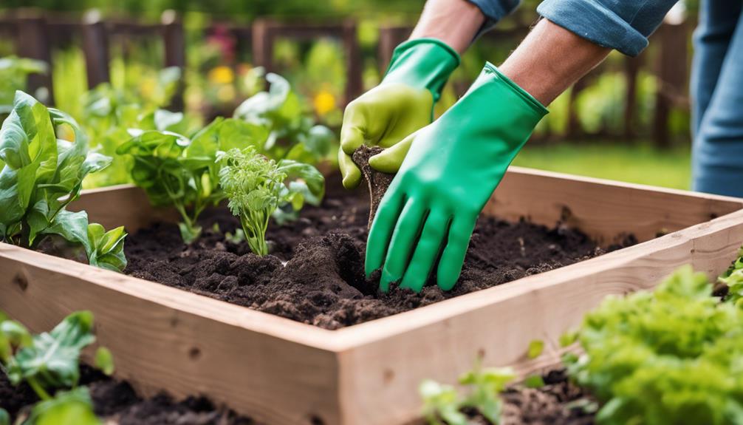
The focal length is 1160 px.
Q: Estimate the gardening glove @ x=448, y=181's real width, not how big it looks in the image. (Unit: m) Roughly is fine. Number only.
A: 0.1
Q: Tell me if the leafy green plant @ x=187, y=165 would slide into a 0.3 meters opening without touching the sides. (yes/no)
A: yes
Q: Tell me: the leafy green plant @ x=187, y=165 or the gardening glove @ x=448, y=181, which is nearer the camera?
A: gardening glove
